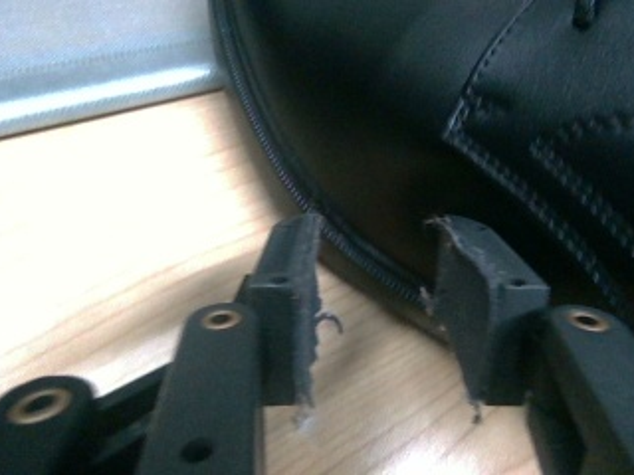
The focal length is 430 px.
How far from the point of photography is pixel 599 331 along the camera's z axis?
0.064 m

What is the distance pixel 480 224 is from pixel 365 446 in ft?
0.223

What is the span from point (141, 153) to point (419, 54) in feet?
0.335

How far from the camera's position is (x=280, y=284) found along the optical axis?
0.075m

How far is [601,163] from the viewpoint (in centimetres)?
7.9

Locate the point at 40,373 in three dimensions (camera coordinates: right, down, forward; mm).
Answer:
(-71, 35, 113)

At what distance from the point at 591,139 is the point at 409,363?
79mm

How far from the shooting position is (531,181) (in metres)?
0.085

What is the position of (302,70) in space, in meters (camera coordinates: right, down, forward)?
(-0.004, -0.045, 0.116)

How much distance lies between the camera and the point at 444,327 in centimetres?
9.3

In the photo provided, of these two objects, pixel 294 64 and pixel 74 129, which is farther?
pixel 74 129

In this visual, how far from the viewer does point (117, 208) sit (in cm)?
14.0

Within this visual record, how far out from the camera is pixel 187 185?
14.8cm

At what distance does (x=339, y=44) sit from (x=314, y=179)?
0.038 metres

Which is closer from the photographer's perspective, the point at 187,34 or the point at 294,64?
the point at 294,64

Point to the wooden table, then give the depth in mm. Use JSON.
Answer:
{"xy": [68, 248], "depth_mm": 131}

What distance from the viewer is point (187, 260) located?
13.5 cm

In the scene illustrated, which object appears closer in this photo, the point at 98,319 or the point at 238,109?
the point at 98,319
